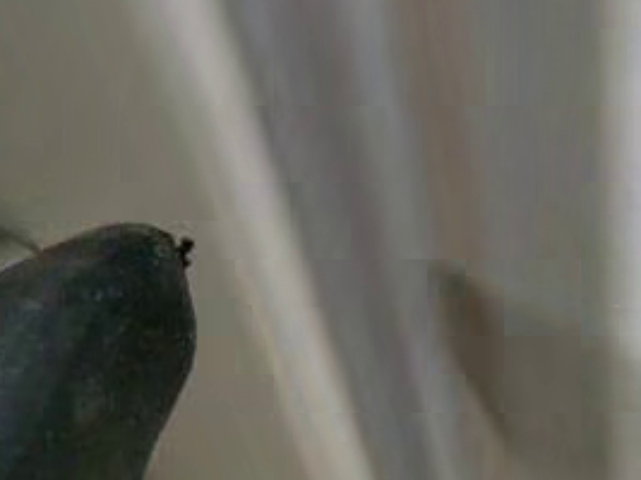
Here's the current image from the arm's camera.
Would the point at (330,469) be farther from the viewpoint than the point at (363,344)?
Options: No | Yes
=> Yes
Looking at this photo, is the point at (133,289) farther from the camera than the point at (574,241)?
Options: Yes | No
=> No
Next, the distance between the point at (330,469) and the point at (574,241).
Options: 4.8 in | 8.7 in
=> 4.8 in
